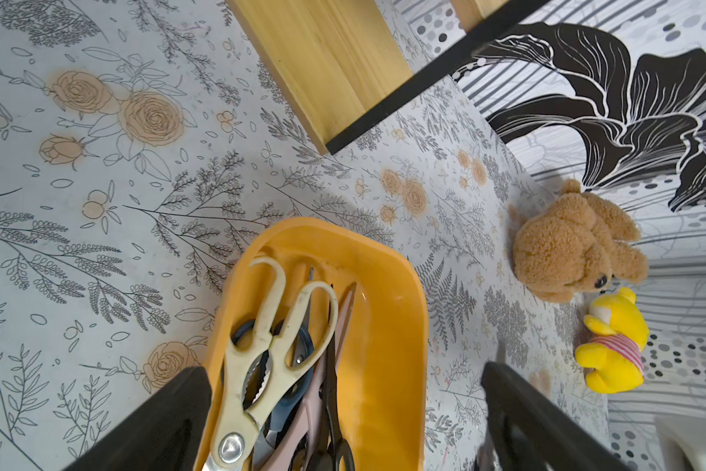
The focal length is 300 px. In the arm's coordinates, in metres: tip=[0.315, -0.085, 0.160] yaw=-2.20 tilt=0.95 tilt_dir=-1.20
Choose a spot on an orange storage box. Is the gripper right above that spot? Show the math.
Orange storage box: pixel (385, 344)
Going straight down, the gripper lands at: (214, 337)
Offset right in the picture ≈ 0.139 m
Offset up in the picture ≈ -0.011 m
Picture right, in the arm's axes = (cos(yaw), sin(yaw)) = (cos(-2.20), sin(-2.20)) = (-0.589, -0.808)
Picture up, in the arm's axes = (-sin(yaw), cos(yaw)) = (0.808, -0.589)
Move = offset right × picture right + offset up × picture up = 0.139 × (-0.589, -0.808) + (-0.011) × (0.808, -0.589) = (-0.091, -0.106) m
Goal = tip + move = (0.315, -0.085) + (-0.091, -0.106) = (0.224, -0.191) m
Length of the move = √((-0.091)² + (-0.106)²) = 0.140 m
Lined up (within 0.02 m)? 0.140 ≥ 0.02, so no
